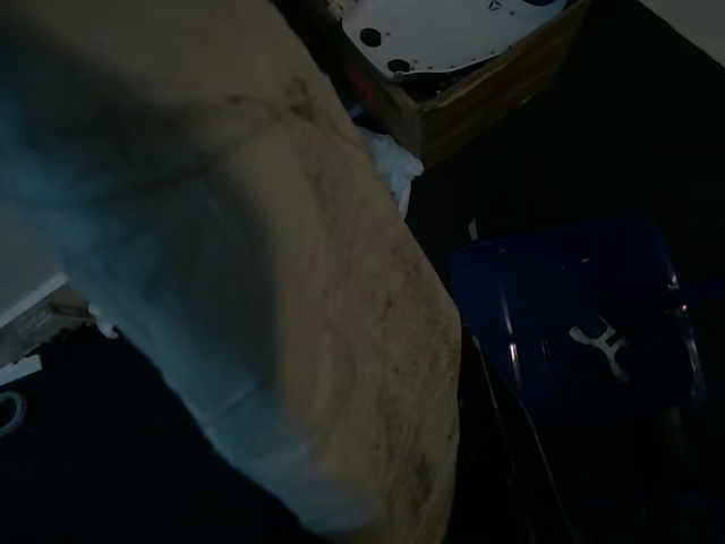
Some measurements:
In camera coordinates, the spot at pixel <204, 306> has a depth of 7 centimetres.
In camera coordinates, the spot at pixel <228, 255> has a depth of 8 centimetres.
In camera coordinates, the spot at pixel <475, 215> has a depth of 65 centimetres.
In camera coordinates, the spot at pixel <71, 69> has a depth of 7 centimetres.
